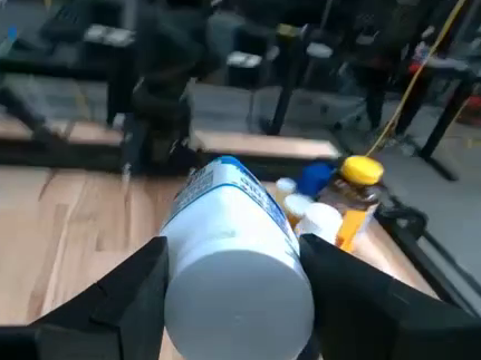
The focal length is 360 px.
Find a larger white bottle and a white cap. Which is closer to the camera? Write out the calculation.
Larger white bottle: pixel (238, 294), depth: about 8.2 cm
White cap: pixel (323, 220), depth: about 43.2 cm
Compare the depths: 8.2 < 43.2
Closer to the camera: larger white bottle
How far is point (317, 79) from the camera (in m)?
3.258
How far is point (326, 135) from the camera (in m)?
2.810
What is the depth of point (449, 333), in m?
0.048
